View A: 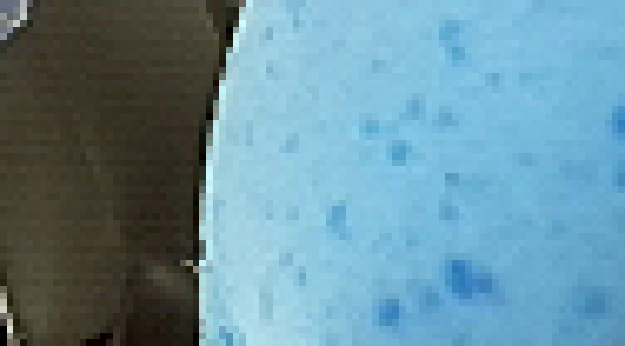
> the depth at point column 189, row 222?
About 321 mm.
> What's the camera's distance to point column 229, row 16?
About 283 mm.
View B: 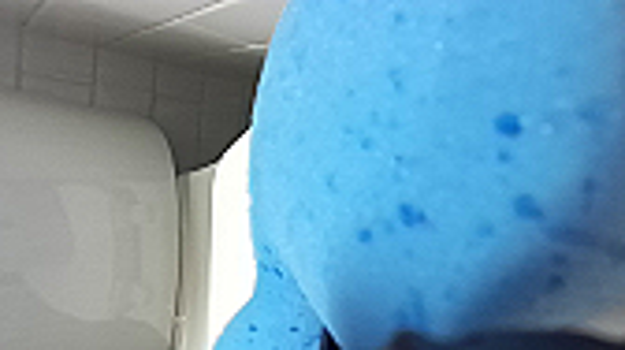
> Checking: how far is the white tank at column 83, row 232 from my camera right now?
About 309 mm.
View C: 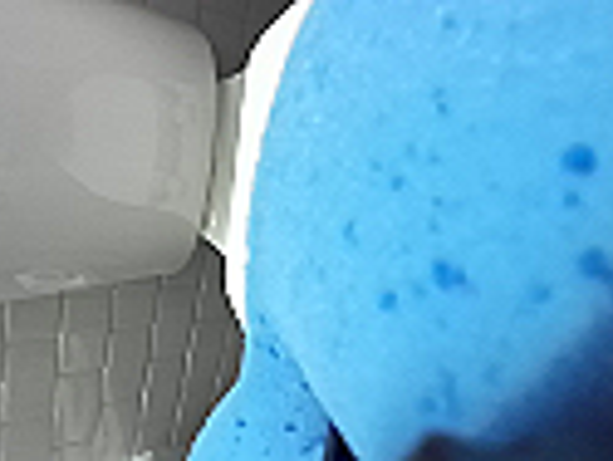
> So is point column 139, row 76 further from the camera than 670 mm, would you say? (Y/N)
N.
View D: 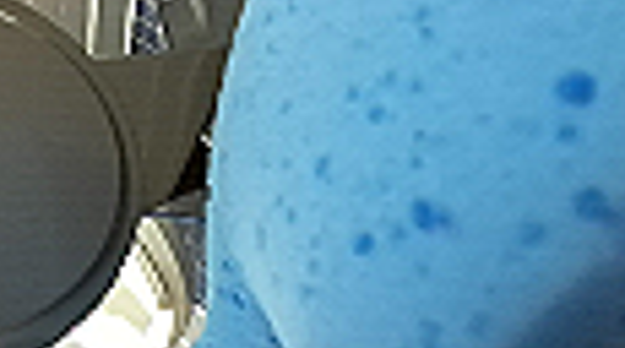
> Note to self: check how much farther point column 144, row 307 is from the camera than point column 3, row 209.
About 572 mm.
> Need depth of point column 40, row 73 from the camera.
About 171 mm.
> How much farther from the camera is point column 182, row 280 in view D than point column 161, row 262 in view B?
373 mm.
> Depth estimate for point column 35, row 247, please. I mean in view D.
About 173 mm.
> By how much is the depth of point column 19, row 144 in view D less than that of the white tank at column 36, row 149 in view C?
274 mm.
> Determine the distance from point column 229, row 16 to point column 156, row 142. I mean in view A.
About 83 mm.
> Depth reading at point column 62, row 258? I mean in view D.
About 180 mm.
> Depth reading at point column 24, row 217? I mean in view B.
About 280 mm.
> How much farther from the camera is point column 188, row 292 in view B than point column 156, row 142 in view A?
52 mm.
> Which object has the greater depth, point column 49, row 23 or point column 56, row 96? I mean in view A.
Point column 56, row 96.
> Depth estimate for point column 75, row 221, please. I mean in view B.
About 305 mm.
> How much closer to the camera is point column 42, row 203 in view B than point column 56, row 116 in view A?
122 mm.
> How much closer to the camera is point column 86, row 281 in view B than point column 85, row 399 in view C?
482 mm.
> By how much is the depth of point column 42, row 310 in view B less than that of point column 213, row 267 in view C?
559 mm.
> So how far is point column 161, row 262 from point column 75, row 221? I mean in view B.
About 93 mm.
